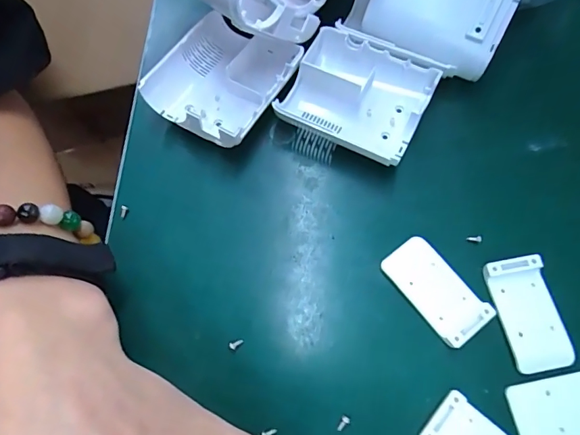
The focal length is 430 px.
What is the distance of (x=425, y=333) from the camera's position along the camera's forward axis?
0.719 ft

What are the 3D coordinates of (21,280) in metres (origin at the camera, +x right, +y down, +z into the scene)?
(-0.111, 0.026, 0.180)

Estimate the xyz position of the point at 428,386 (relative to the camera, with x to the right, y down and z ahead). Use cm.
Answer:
(6.7, 8.2, 21.0)

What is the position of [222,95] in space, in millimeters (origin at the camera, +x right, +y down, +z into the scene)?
(-42, -75, 267)

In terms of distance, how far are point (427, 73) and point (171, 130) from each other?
0.514 feet

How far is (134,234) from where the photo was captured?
24.7 cm

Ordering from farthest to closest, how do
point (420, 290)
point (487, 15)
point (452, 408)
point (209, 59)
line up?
point (209, 59), point (487, 15), point (420, 290), point (452, 408)

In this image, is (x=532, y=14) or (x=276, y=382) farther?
(x=532, y=14)

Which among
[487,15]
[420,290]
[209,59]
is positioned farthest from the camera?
[209,59]

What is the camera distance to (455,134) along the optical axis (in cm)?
26.1

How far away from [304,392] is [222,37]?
22.5 cm

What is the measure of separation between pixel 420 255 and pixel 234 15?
0.528ft

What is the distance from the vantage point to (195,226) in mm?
252

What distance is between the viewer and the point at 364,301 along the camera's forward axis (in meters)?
0.228

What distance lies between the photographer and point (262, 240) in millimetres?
246

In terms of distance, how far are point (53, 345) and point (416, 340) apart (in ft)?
0.535

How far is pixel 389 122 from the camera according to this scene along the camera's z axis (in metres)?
0.262

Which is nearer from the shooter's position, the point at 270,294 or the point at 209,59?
the point at 270,294

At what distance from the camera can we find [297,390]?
0.699 feet

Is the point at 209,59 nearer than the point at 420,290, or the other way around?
the point at 420,290

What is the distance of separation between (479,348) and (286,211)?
0.399ft

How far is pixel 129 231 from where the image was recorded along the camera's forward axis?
248 mm

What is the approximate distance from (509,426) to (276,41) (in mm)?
235
